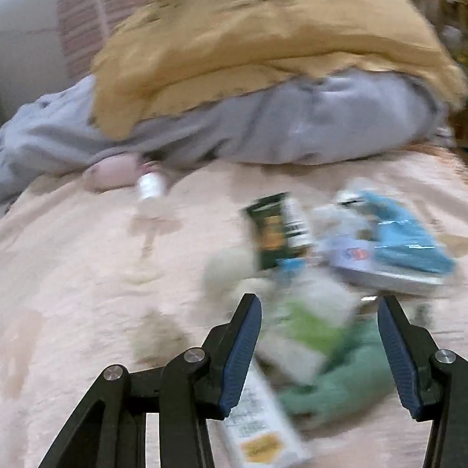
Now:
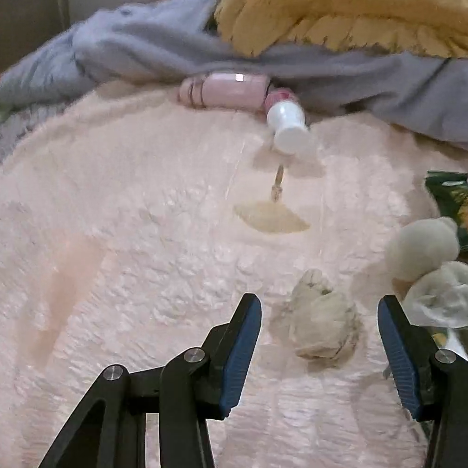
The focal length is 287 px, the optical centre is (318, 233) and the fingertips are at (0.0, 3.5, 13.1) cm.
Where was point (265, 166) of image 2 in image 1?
[138, 231]
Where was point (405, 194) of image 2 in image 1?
[241, 225]
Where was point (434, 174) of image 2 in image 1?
[255, 202]
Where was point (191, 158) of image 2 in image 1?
[90, 237]
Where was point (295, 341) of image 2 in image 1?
[140, 363]
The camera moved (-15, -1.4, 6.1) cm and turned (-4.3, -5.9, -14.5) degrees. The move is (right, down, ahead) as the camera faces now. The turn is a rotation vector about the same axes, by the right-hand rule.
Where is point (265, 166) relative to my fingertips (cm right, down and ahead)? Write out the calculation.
Match in image 1: (138, 231)
Lens distortion: too large to triangulate
Depth ≈ 32.1 cm
Right of the camera ≈ -6.2 cm
Down from the camera ≈ -7.8 cm
From the fingertips = (right, down, depth) − fingertips = (-6.2, -7.8, 32.1) − (0.0, 3.5, 13.1) = (-6.2, -11.3, 19.0) cm
Would closing now pinch that exact spot? no
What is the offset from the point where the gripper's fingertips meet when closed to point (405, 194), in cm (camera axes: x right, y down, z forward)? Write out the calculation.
Match in image 1: (241, 225)
Lens distortion: small
With the camera's turn undone = (241, 225) rotated by (4.3, 5.9, 14.5) degrees = (278, 189)
Parallax in x = 278 − 405 = -127 px
Pixels from centre = 278 − 318 = -40 px
Depth = (focal length × move right − pixels from centre × move ahead) / parallax = (287 × (-15) − (-40) × 6.1) / (-127) = (-4305 − (-244)) / (-127) = -4061 / (-127) = 32.0 cm
Right of the camera ≈ 10.0 cm
Down from the camera ≈ -4.6 cm
From the fingertips = (right, down, depth) − fingertips = (10.0, -4.6, 32.0) − (0.0, 3.5, 13.1) = (10.0, -8.1, 18.9) cm
Would closing now pinch that exact spot? no
